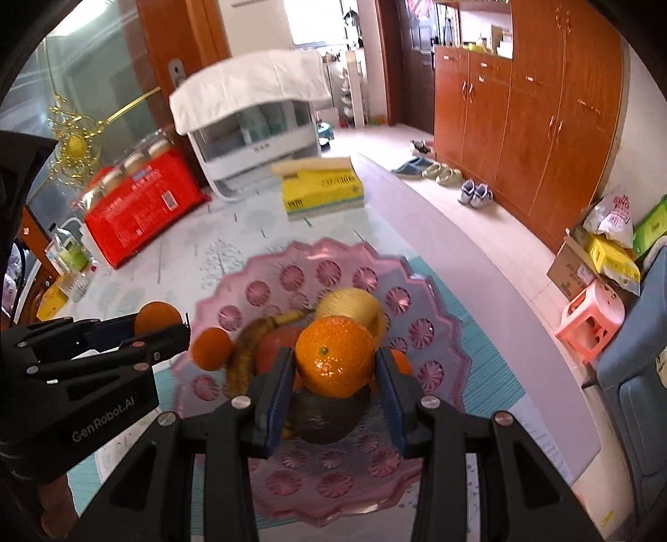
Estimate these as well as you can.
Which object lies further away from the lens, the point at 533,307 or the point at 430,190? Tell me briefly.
The point at 430,190, by depth.
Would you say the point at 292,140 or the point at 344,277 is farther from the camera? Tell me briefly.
The point at 292,140, by depth.
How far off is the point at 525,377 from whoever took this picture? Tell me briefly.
Looks like 21.5 cm.
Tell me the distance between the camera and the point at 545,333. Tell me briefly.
23.9 cm.
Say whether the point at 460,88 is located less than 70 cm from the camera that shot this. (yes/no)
no
